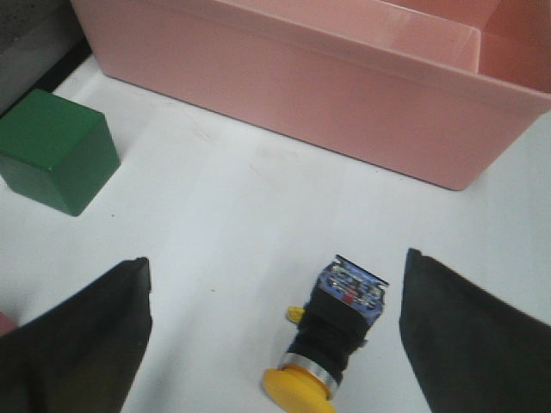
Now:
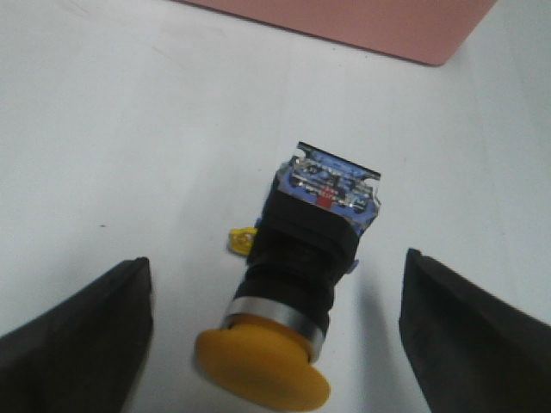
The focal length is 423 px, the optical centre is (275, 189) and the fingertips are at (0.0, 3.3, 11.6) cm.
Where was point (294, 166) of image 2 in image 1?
[331, 271]
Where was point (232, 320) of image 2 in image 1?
[284, 366]
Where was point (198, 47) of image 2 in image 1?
[279, 167]
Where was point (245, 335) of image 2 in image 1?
[291, 376]
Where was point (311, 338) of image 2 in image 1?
[330, 386]
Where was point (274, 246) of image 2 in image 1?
[313, 324]
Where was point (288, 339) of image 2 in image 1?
[316, 384]
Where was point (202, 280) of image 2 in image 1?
[268, 335]
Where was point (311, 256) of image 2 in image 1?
[335, 334]
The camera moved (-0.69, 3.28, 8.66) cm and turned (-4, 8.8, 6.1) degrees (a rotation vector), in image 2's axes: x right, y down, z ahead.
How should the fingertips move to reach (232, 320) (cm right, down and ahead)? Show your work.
Match in image 1: (284, 366)
Lens distortion: small, but the shift is too small to rely on once the turn is undone
Estimated depth ~ 10.2 cm
Right of the camera = (x - centre x) * depth / focal length = (232 - 275) * 10.2 / 423 = -1.0 cm
Down from the camera = (y - centre y) * depth / focal length = (320 - 189) * 10.2 / 423 = 3.2 cm
Offset = (right, down, depth) - fingertips = (-1.0, 3.2, 10.2) - (0.0, 3.3, 11.6) = (-1.0, -0.1, -1.4) cm
If I closed now, would that point be between the fingertips? yes
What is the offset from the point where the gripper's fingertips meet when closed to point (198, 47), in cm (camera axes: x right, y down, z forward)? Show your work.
Match in image 1: (279, 167)
Lens distortion: small
Corrected for the turn = (279, 167) rotated by (4, -8.8, -6.1) degrees = (210, 140)
Shift in y = 140 - 47 = 93 px
Pixels from centre = 140 - 189 = -49 px
Depth = (focal length * move down - pixels from centre * move ahead) / shift = (423 * 3.28 - (-49) * 8.66) / 93 = (1387.44 - (-424.34)) / 93 = 1811.78 / 93 = 19.5 cm
Right of the camera = (x - centre x) * depth / focal length = (198 - 275) * 19.5 / 423 = -3.5 cm
Down from the camera = (y - centre y) * depth / focal length = (47 - 189) * 19.5 / 423 = -6.5 cm
Offset = (right, down, depth) - fingertips = (-3.5, -6.5, 19.5) - (0.0, 3.3, 11.6) = (-3.5, -9.8, 7.9) cm
If I closed now, would that point be between the fingertips? no
